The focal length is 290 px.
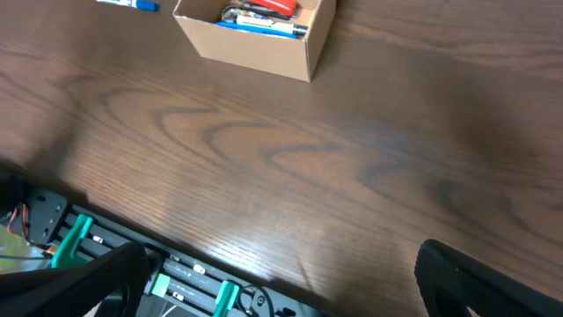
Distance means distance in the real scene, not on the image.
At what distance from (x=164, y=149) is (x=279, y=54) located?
0.223 meters

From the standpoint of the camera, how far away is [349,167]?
0.390 m

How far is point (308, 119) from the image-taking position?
41.8 centimetres

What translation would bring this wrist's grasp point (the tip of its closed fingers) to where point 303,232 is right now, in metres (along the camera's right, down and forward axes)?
(0.033, 0.063, 0.280)

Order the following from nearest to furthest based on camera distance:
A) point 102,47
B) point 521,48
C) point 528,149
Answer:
point 528,149
point 521,48
point 102,47

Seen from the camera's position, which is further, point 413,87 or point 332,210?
point 413,87

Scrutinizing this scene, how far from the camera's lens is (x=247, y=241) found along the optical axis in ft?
1.254

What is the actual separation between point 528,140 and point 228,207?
15.98 inches

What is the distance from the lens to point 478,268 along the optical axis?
0.071 m

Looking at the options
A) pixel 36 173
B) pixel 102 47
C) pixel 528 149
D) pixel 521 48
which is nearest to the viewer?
pixel 528 149

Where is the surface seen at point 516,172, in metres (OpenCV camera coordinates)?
(0.301, 0.019, 0.358)

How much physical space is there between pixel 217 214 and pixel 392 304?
0.815 ft

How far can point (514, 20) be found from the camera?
0.414 meters

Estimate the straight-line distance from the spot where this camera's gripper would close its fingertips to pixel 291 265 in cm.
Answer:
29.1

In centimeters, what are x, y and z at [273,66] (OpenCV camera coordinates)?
(-0.9, -13.5, 42.6)

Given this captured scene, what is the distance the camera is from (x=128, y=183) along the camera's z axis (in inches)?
16.97

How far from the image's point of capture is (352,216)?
372 millimetres

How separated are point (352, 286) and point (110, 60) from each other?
1.747ft

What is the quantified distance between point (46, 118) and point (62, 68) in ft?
0.323

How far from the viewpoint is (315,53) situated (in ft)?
1.342

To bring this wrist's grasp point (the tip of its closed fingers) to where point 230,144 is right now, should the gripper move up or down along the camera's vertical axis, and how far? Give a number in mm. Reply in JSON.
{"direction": "up", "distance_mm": 53}

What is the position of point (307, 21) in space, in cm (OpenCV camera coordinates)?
(4.6, -22.0, 46.1)

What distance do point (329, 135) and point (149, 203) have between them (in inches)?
11.00

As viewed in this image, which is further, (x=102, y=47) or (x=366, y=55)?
(x=102, y=47)

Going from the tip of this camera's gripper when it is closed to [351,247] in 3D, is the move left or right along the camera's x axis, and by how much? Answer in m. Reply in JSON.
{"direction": "right", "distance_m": 0.092}

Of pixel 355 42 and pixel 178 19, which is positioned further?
pixel 355 42

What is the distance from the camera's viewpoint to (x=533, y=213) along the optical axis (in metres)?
0.343
